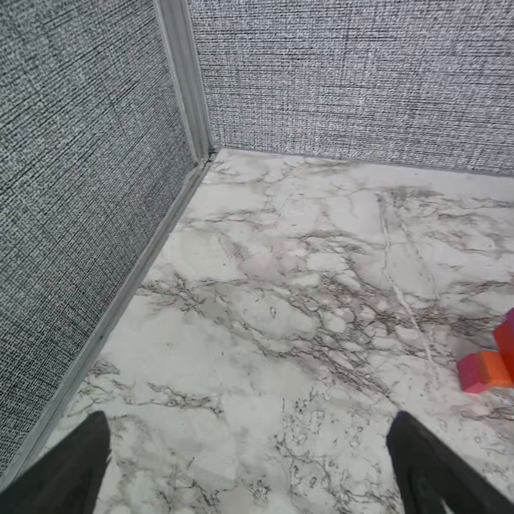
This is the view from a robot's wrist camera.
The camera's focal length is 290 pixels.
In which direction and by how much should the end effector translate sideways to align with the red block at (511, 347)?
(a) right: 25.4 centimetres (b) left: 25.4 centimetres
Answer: a
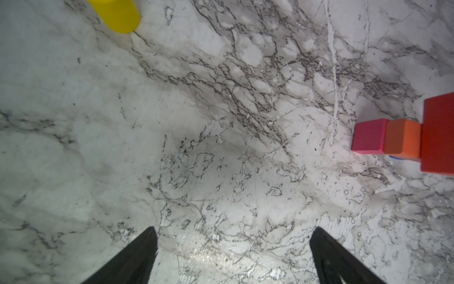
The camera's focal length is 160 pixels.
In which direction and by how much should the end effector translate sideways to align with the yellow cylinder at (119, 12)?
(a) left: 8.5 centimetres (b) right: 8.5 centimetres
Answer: a
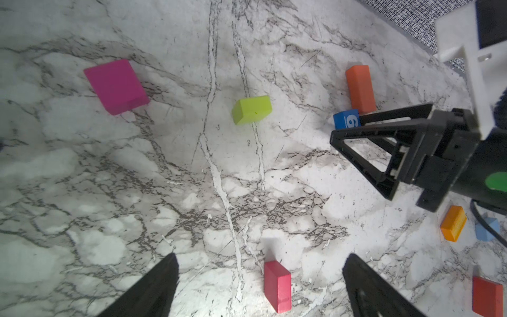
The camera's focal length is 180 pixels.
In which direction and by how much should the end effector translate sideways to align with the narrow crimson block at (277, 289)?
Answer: Right: 1.6 centimetres
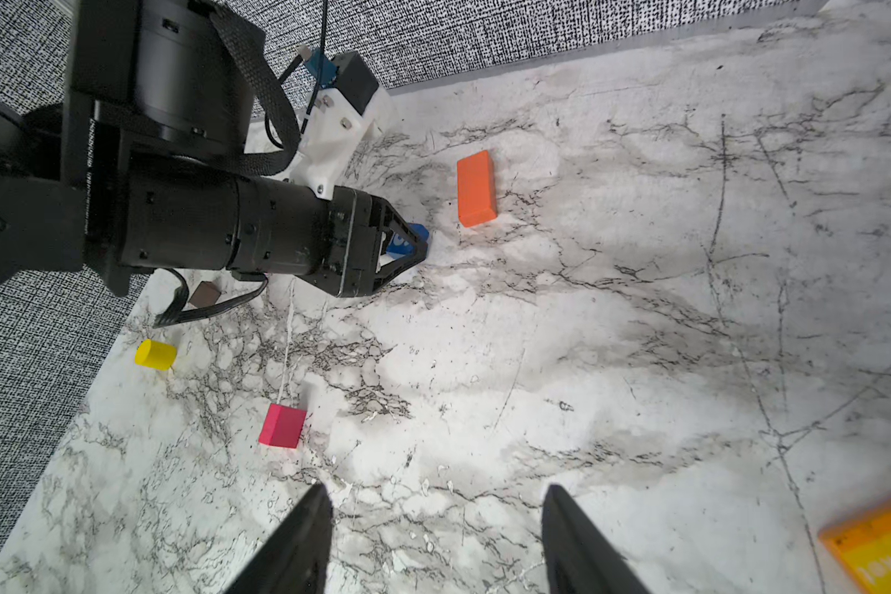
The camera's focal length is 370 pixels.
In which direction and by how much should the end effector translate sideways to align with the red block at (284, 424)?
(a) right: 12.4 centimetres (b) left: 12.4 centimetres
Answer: b
